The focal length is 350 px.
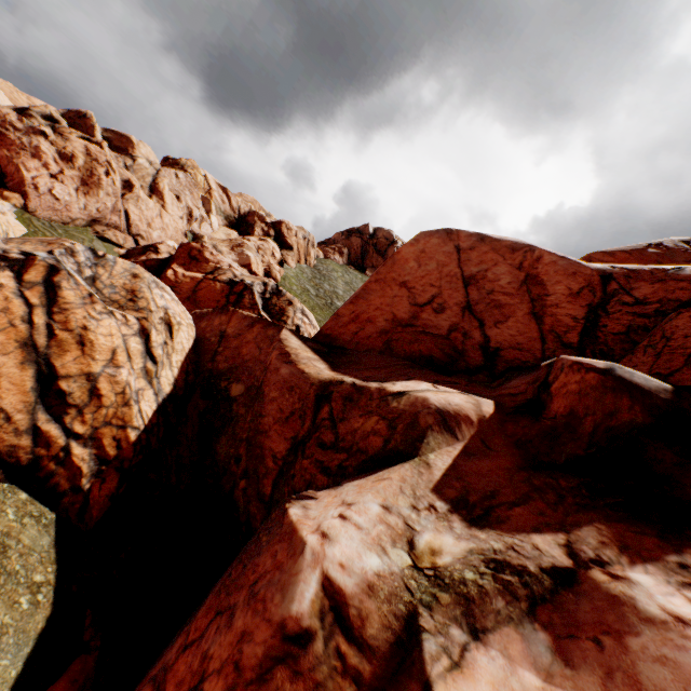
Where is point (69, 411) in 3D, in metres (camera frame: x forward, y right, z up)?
(10.88, -8.68, -2.09)

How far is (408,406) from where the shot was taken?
10.9 meters

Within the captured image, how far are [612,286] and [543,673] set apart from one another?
17700 mm

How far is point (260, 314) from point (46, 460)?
44.5 feet

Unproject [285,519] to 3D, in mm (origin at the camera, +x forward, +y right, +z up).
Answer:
(7168, -1243, -3618)

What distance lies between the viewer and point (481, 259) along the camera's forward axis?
22.1 meters

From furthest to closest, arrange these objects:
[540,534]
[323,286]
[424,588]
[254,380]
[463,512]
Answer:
[323,286], [254,380], [463,512], [540,534], [424,588]

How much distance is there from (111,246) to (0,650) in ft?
74.3

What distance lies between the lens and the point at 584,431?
10.1m

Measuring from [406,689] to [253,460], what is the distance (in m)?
9.34

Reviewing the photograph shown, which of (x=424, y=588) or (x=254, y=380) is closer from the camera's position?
(x=424, y=588)

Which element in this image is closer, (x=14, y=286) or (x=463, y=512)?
(x=463, y=512)

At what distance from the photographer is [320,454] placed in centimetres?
1120

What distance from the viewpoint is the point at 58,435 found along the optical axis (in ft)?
34.7

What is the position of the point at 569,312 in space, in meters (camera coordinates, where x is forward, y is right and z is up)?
(17.64, 11.44, 1.68)

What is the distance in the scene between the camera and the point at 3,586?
8.07 metres

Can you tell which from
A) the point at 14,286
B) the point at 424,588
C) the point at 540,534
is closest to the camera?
the point at 424,588

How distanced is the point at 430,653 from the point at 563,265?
1915 cm

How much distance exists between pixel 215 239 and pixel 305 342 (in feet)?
97.9

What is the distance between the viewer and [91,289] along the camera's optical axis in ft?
41.0

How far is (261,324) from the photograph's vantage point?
1811 cm

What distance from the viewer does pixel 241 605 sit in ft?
19.9

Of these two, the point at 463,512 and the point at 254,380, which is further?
the point at 254,380
